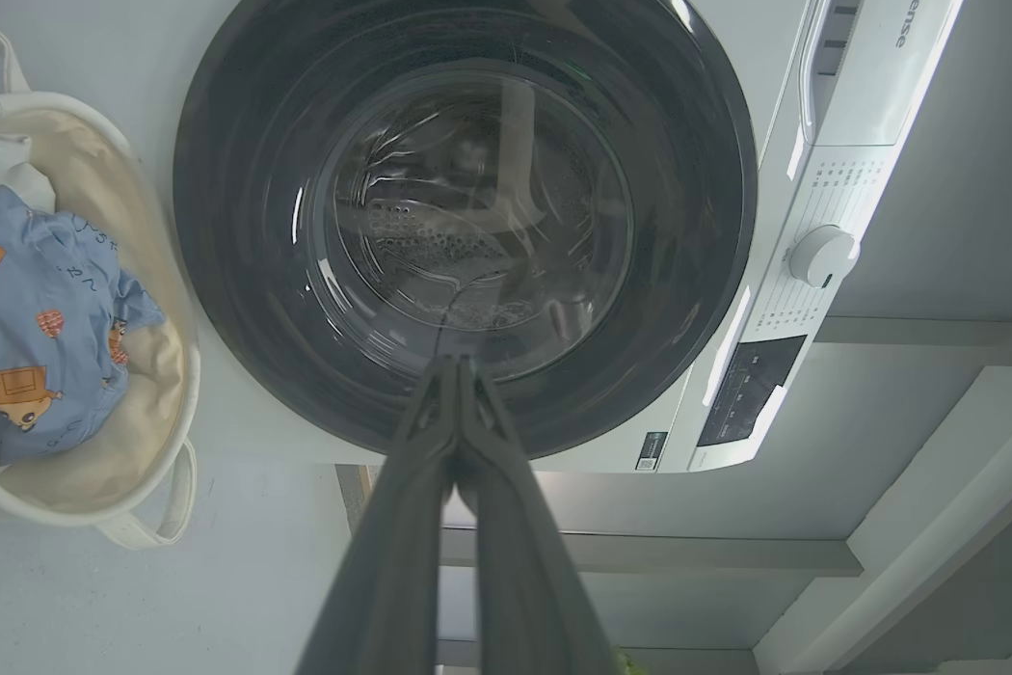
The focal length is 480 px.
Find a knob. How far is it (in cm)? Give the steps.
Location: (820, 256)
Endpoints: (806, 284), (838, 227)
Size in the image = √((838 − 806)² + (284 − 227)²) = 65 px
True size ≈ 5.5 cm
Distance = focal length × true size / size in the image = 480 × 5.5 / 65 = 40.6 cm
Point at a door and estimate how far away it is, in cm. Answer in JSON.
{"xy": [470, 212], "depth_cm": 46.5}
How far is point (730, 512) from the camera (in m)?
1.984
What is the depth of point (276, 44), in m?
0.329
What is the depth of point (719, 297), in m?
0.422
